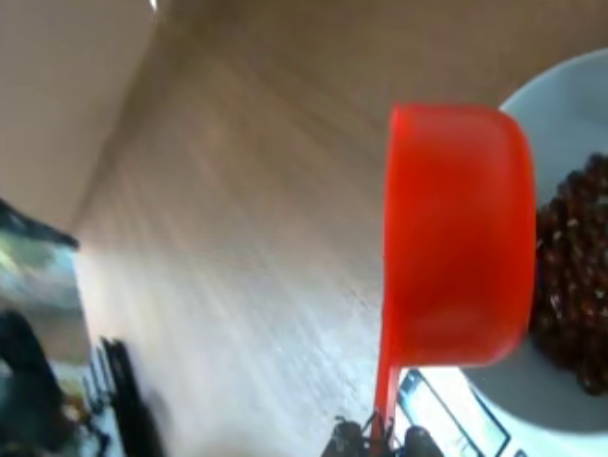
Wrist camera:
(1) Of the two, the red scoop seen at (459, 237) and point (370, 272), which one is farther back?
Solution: Point (370, 272) is farther.
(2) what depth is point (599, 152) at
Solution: About 21.4 cm from the camera.
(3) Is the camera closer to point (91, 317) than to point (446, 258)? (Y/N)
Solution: N.
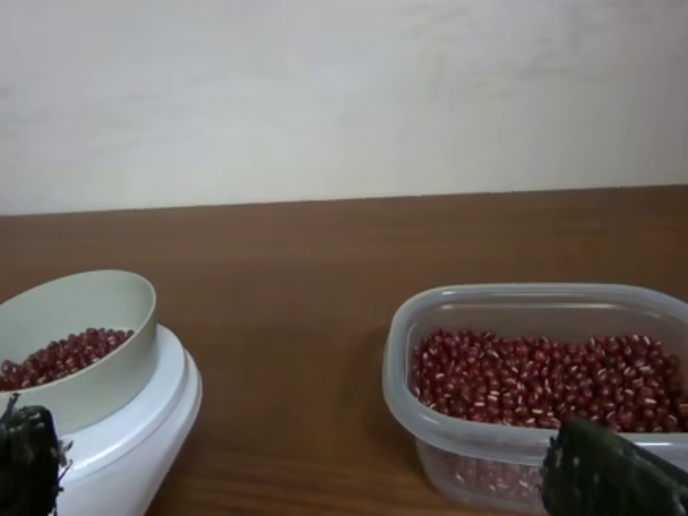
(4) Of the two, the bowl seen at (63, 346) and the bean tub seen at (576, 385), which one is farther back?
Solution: The bowl is farther.
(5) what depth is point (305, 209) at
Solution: About 62.9 cm from the camera.
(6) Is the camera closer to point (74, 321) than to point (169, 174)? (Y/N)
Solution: Y.
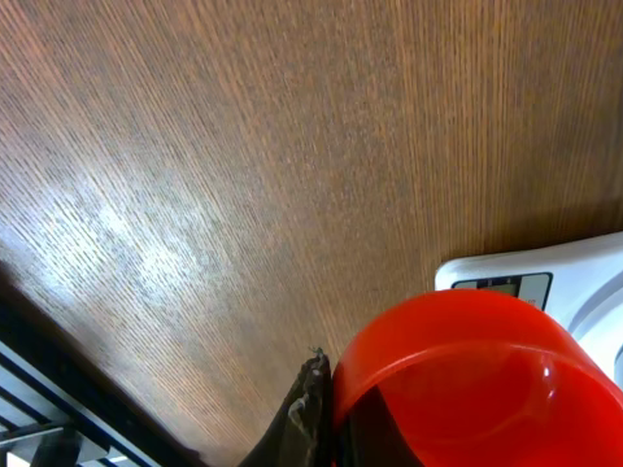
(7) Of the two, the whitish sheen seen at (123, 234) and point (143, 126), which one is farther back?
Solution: The whitish sheen seen at (123, 234) is farther.
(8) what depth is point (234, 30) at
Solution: About 15.7 cm from the camera.
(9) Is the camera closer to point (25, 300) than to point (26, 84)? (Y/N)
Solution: N.
